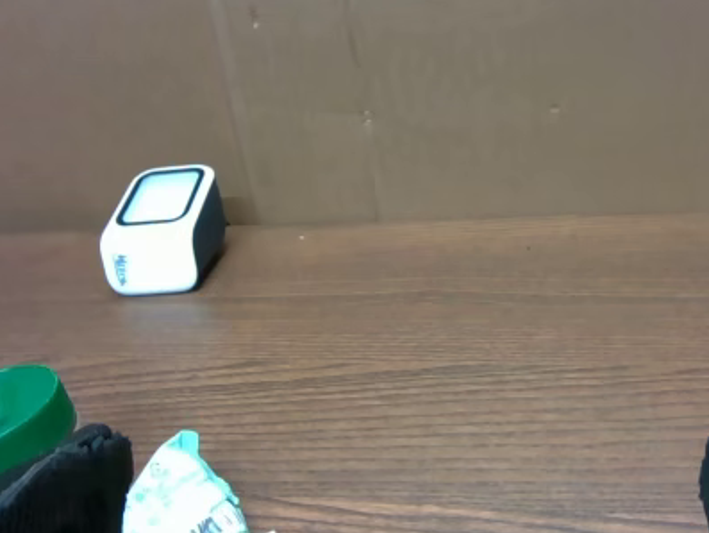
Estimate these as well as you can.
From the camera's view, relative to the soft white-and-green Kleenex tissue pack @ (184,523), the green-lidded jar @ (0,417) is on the left.
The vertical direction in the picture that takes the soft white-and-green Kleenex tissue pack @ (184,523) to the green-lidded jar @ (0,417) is up.
